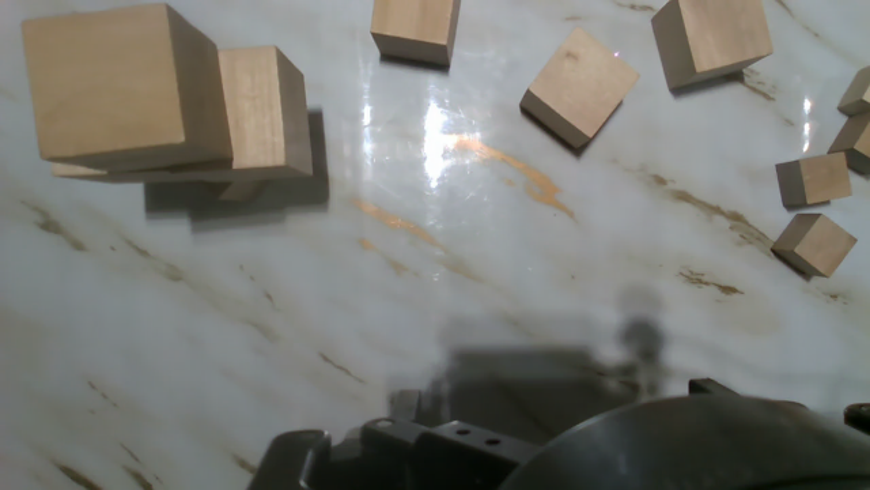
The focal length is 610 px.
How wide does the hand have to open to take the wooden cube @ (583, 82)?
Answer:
about 0.049 m
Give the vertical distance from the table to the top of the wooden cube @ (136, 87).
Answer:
about 0.175 m
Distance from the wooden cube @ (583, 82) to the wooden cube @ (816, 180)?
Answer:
about 0.165 m
